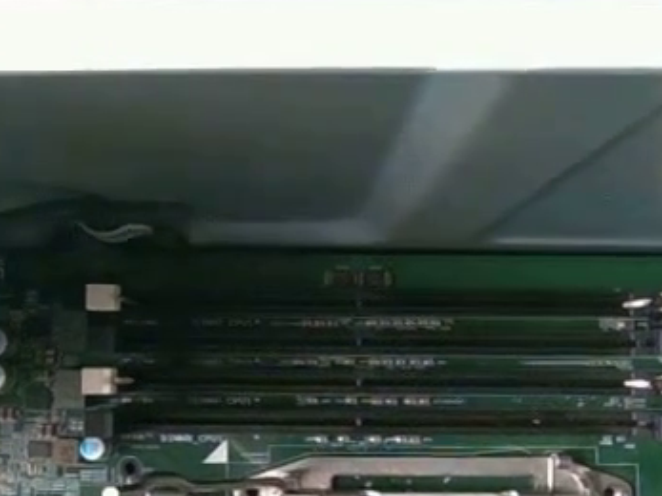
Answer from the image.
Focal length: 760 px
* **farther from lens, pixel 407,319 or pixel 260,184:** Pixel 407,319.
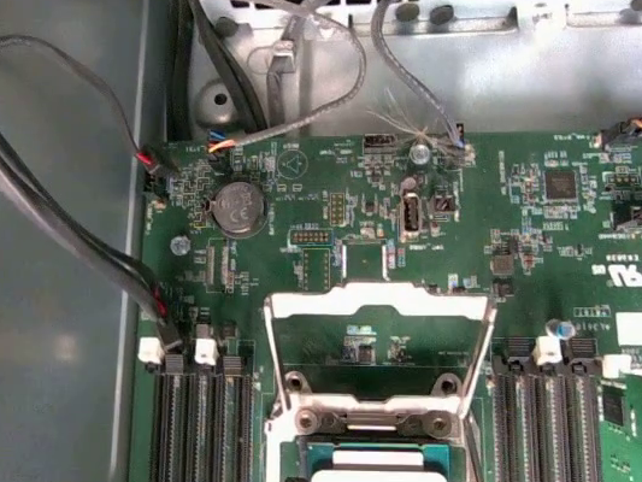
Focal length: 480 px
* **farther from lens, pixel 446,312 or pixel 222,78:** Pixel 222,78.
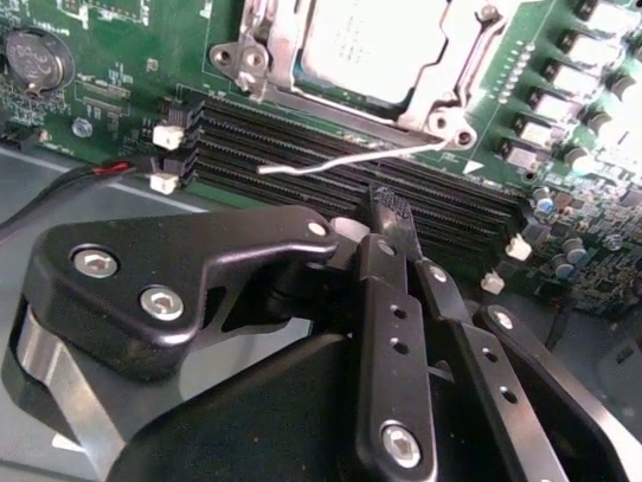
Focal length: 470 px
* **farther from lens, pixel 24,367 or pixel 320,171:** Pixel 320,171.
